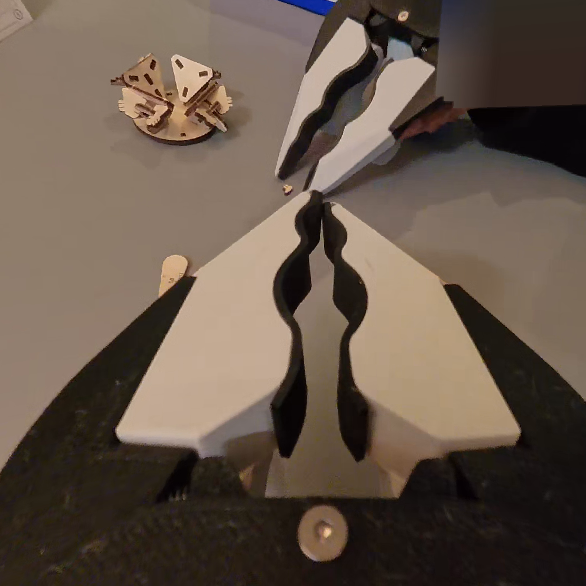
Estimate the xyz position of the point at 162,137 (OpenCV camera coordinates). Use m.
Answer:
(-0.078, -0.099, 0.260)

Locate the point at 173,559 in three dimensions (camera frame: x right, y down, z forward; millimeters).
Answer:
(-13, 29, 53)

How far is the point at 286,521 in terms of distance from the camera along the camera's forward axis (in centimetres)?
5.5

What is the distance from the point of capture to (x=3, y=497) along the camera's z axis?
0.065 meters

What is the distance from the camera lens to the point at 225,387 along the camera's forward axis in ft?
0.248

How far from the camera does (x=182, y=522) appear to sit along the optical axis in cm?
5.6

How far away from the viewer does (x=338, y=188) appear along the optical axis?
0.869ft

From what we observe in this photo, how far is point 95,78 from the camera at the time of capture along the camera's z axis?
289mm

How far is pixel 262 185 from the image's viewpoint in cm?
25.8

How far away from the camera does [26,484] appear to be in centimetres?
6.6

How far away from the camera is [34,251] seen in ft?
0.710

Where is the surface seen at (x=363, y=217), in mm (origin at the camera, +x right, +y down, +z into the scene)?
(46, -49, 255)
